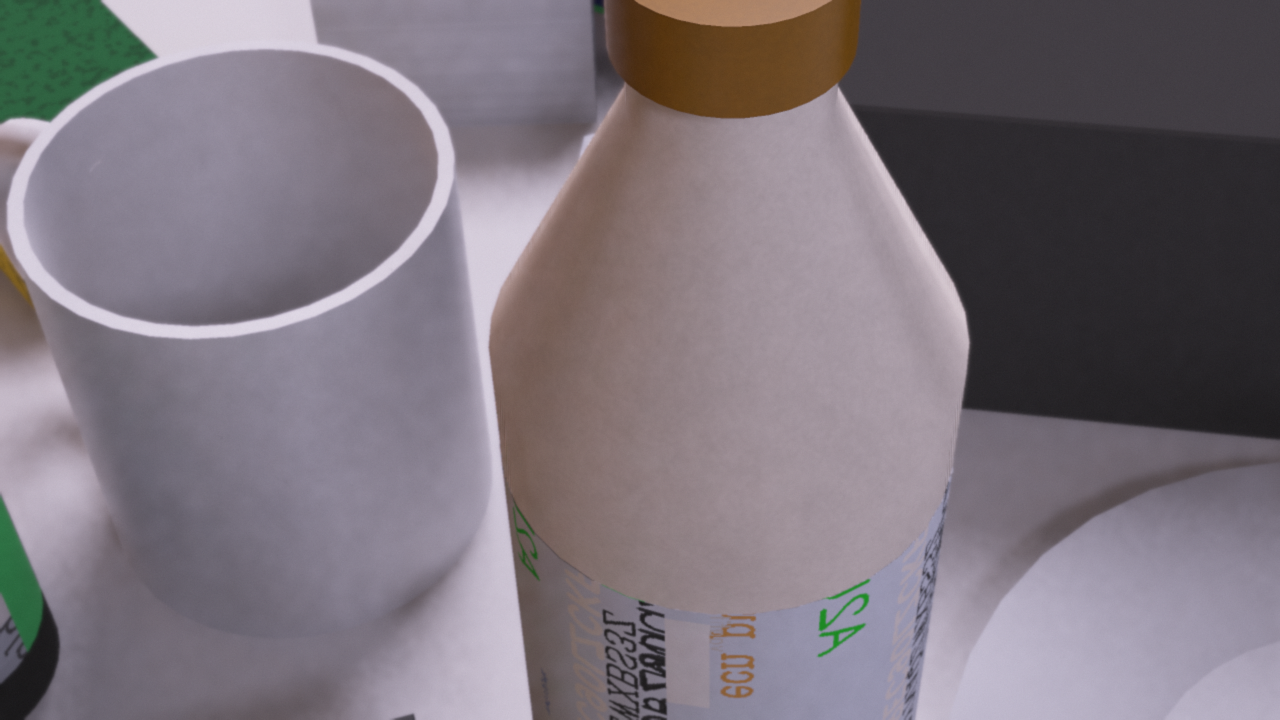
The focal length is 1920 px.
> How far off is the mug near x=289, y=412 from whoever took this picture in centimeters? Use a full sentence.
The mug near x=289, y=412 sits 35.8 centimetres from the camera.
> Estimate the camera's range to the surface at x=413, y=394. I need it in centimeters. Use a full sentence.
The distance between the lens and the surface at x=413, y=394 is 37.6 centimetres.
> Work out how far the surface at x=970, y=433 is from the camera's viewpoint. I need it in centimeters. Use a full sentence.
The image puts the surface at x=970, y=433 at a depth of 44.3 centimetres.
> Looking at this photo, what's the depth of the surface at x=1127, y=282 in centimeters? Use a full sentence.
The surface at x=1127, y=282 sits 41.0 centimetres from the camera.
